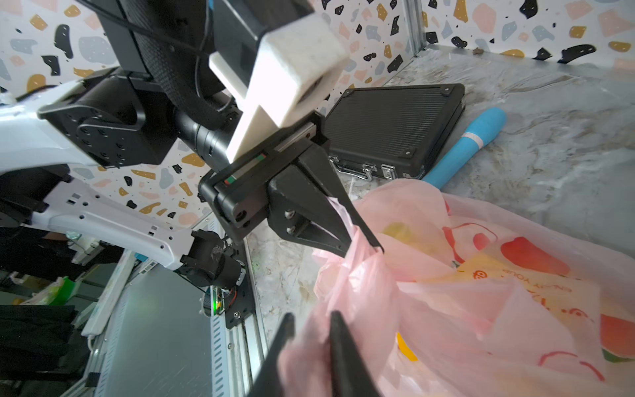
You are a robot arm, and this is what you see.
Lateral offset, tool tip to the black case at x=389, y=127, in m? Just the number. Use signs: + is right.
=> +0.152
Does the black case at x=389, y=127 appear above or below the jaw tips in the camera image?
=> above
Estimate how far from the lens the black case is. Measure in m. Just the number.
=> 0.455
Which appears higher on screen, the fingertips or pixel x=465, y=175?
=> pixel x=465, y=175
